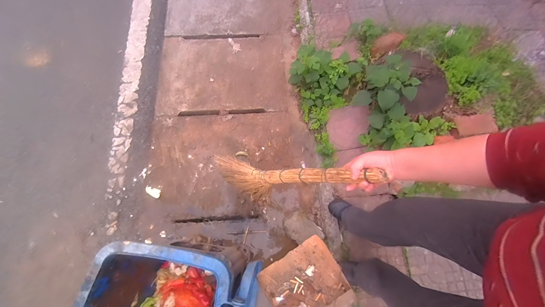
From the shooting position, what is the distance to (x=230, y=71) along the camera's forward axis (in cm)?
143.2

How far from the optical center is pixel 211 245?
42.91 inches

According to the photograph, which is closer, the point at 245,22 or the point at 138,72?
the point at 138,72

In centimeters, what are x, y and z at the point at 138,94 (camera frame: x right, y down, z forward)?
(-77.0, -33.7, 135.3)

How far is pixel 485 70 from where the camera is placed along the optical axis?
1.257 meters

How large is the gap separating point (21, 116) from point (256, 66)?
1310 mm

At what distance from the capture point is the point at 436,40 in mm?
1347

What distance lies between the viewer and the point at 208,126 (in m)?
1.314

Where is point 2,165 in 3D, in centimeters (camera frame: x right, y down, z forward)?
(-136.2, 6.3, 119.2)

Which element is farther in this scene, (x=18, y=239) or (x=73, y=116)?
(x=73, y=116)

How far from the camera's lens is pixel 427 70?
1224 mm

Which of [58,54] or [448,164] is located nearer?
[448,164]

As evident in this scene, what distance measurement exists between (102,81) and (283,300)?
1.504 m

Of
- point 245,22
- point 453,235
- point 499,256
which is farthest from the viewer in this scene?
point 245,22

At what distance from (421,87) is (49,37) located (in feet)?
7.089

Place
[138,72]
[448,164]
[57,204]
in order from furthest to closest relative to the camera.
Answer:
[138,72] → [57,204] → [448,164]

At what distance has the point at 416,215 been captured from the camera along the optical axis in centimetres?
63.9

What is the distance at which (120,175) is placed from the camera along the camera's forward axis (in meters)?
1.226

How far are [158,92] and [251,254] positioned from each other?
3.401ft

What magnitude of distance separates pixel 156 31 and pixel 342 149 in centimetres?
136.9

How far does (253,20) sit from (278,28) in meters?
0.189

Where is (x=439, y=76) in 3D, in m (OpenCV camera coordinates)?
(0.863, -0.397, 1.218)

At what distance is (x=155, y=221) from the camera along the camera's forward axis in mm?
1168
